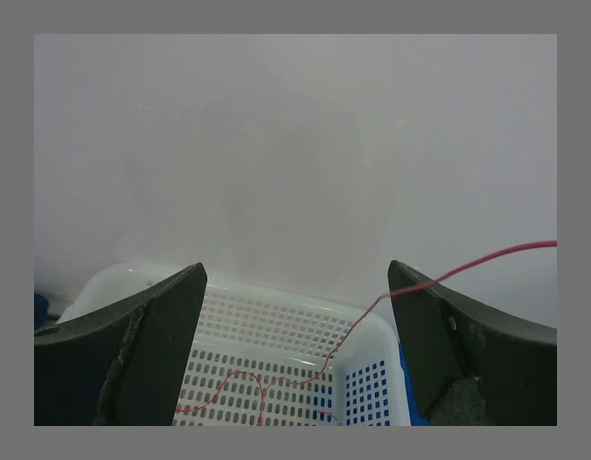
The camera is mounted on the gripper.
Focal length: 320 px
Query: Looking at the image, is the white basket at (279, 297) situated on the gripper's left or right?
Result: left
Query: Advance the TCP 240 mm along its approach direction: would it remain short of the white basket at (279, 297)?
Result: no
